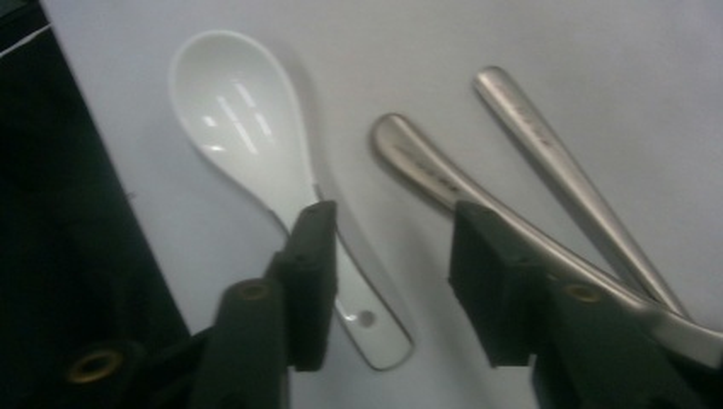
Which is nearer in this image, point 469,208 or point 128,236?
point 469,208

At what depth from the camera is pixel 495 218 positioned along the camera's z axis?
0.089 m

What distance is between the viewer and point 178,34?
162 mm

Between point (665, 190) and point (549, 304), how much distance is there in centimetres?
10.1

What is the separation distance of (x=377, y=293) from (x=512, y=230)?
65 mm

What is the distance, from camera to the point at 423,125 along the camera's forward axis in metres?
0.144

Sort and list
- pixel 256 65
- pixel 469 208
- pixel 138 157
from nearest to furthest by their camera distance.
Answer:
pixel 469 208
pixel 256 65
pixel 138 157

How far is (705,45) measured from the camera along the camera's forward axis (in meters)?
0.137

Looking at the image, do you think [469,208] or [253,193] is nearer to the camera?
[469,208]

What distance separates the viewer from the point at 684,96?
0.135 m

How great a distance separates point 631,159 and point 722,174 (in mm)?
29

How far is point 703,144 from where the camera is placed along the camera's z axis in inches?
5.18

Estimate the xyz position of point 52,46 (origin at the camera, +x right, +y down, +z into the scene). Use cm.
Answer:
(-19.4, -9.9, 23.1)

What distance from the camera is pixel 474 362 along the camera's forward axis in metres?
0.129

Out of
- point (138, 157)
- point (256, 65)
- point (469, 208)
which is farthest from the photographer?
point (138, 157)

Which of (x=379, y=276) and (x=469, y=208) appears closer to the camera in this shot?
(x=469, y=208)

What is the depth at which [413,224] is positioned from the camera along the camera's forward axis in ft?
0.453

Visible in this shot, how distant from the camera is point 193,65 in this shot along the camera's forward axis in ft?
0.437

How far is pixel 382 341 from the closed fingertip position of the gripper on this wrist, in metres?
0.047

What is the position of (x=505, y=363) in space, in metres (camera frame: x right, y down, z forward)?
(0.029, 0.032, 0.075)

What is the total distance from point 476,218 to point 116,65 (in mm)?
168

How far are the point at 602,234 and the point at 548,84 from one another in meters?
0.059

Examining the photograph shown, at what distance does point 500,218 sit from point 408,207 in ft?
0.175

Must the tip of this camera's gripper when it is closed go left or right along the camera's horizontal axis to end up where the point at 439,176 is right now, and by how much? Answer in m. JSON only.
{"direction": "right", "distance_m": 0.019}

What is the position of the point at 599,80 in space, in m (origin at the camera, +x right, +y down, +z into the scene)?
(0.090, -0.047, 0.139)

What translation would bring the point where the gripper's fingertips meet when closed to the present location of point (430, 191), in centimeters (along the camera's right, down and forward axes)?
(1.6, -1.1, 2.2)

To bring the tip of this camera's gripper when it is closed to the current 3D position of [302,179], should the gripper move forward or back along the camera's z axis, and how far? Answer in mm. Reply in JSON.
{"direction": "forward", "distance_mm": 29}
